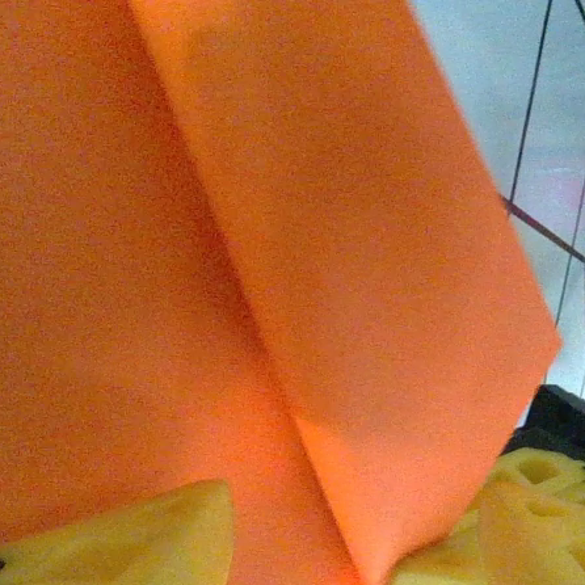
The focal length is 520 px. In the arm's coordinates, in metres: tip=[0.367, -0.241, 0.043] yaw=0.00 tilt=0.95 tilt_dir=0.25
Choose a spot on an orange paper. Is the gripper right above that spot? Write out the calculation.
Orange paper: at (102, 379)
Going straight down, the gripper lands at: (240, 455)
Offset right in the picture ≈ -0.026 m
Offset up in the picture ≈ 0.025 m
Picture right, in the arm's axes = (cos(yaw), sin(yaw)) = (cos(0.00), sin(0.00)) = (1.000, 0.000)
Picture up, in the arm's axes = (-sin(yaw), cos(yaw)) = (0.000, 1.000)
Move = offset right × picture right + offset up × picture up = -0.026 × (1.000, 0.000) + 0.025 × (0.000, 1.000) = (-0.026, 0.025) m
Goal = tip + move = (0.367, -0.241) + (-0.026, 0.025) = (0.341, -0.216) m
Distance to move = √((-0.026)² + 0.025²) = 0.036 m
Lined up (within 0.02 m)? 0.036 ≥ 0.02, so no
